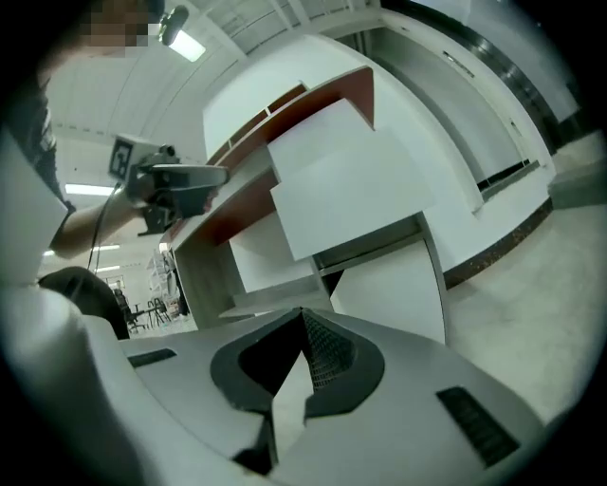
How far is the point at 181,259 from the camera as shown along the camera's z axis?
53.7 centimetres

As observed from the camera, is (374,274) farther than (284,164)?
No

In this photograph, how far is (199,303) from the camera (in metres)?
0.538

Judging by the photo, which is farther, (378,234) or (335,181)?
(378,234)

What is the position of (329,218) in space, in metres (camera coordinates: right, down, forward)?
(0.035, -0.028, 0.187)

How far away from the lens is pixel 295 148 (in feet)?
0.857

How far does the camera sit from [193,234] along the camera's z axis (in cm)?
63.1

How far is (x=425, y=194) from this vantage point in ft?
0.446

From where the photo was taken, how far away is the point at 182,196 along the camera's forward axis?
0.171m

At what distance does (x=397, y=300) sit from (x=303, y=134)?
0.367 metres

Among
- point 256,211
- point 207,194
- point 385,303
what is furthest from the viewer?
point 256,211

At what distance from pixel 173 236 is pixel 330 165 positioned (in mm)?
725

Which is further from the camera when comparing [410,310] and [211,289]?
[211,289]

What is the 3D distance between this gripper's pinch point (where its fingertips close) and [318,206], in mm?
134

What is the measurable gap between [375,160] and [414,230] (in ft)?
0.462

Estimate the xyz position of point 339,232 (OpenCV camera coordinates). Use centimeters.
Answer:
(4.6, -1.0, 18.3)

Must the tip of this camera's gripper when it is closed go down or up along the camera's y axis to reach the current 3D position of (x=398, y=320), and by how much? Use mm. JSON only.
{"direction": "down", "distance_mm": 98}

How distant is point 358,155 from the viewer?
0.545 feet

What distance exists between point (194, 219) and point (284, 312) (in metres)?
0.512

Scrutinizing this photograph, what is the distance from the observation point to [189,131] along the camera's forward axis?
1.652m

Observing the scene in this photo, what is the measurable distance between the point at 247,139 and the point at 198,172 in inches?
7.91

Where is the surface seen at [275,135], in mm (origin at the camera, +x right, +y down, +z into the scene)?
(-68, -255, 300)

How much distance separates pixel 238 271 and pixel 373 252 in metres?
0.788

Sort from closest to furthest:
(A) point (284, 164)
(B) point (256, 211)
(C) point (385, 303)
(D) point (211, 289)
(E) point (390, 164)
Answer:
(E) point (390, 164), (C) point (385, 303), (A) point (284, 164), (B) point (256, 211), (D) point (211, 289)

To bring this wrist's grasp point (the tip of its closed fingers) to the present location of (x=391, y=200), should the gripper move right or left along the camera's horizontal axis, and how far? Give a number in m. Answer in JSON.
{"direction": "right", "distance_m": 0.113}

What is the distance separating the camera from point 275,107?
661 mm

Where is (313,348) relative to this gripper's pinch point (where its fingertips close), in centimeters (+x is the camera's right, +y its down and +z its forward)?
(1.4, 2.6, -1.8)
